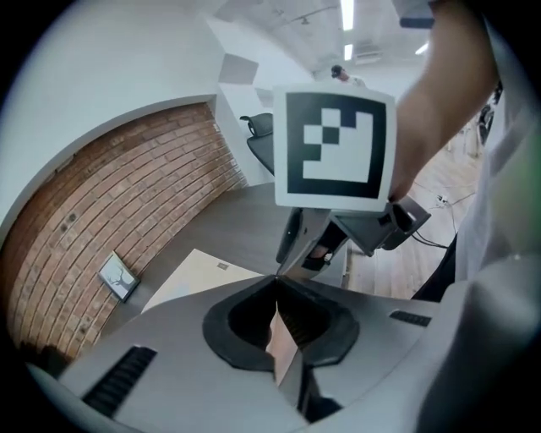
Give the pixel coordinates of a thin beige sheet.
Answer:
[285,348]

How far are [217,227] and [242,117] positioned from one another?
2.033 ft

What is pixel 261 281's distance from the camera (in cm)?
7.5

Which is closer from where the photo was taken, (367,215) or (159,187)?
(367,215)

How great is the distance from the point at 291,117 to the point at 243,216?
1.399 feet

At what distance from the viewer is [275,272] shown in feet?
0.775

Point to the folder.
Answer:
(198, 276)

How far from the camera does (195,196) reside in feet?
2.339

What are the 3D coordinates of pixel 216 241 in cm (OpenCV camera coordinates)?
(-19.0, 8.9, 40.5)

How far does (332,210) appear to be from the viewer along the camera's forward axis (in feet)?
0.280

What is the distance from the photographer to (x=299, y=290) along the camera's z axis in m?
0.062

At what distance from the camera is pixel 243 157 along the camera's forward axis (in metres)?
0.907

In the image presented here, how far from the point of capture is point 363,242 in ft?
0.308

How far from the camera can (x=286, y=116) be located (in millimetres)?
63

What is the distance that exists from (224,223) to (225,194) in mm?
397

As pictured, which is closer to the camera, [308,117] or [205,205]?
[308,117]

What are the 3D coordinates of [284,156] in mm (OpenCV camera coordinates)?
(7, -36, 74)

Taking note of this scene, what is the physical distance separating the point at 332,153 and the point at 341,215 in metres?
0.043

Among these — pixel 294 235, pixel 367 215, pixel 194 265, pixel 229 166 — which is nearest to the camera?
pixel 367 215
